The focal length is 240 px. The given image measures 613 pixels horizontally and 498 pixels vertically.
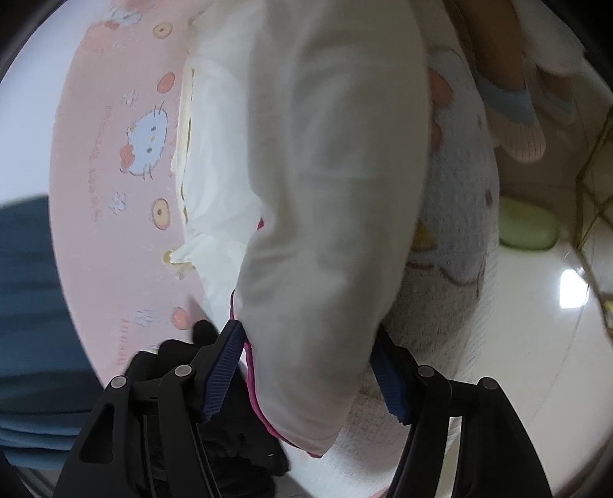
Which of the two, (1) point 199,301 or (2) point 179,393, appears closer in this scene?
(2) point 179,393

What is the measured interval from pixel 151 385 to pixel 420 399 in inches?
3.65

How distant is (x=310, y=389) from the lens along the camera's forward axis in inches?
3.79

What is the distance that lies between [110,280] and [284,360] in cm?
56.7

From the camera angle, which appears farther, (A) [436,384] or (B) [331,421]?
(B) [331,421]

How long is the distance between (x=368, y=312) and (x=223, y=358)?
6.1 cm

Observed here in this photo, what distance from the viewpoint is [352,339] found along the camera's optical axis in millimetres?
89

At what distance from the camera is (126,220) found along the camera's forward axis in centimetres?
43.4

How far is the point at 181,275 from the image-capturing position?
18.05 inches

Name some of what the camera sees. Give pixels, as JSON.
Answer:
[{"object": "pink cartoon-print bed sheet", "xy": [115, 199]}]

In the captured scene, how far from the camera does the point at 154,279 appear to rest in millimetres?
451

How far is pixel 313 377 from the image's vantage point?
9.5 centimetres

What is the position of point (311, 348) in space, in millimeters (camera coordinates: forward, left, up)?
(94, -3, -39)

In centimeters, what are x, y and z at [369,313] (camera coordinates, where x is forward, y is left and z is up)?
(8.5, -2.5, -2.2)

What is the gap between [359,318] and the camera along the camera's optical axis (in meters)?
0.086

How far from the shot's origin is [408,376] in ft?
0.227

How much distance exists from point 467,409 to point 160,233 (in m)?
0.558

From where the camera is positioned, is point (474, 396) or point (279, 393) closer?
point (474, 396)
